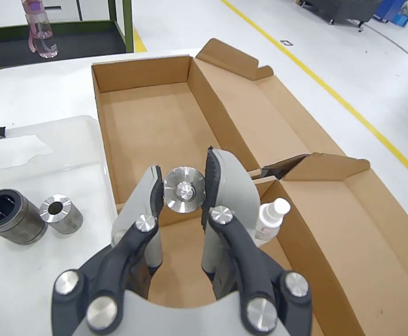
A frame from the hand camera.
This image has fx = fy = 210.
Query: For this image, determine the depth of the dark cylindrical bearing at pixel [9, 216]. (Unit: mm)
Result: 227 mm
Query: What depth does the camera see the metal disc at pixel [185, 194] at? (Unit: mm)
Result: 121 mm
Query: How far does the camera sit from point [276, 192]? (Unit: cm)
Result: 32.1 cm
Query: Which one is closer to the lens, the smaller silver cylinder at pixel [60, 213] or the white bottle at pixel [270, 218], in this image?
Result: the white bottle
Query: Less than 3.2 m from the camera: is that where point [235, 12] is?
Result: yes
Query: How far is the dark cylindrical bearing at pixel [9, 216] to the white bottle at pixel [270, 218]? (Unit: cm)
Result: 29.3 cm
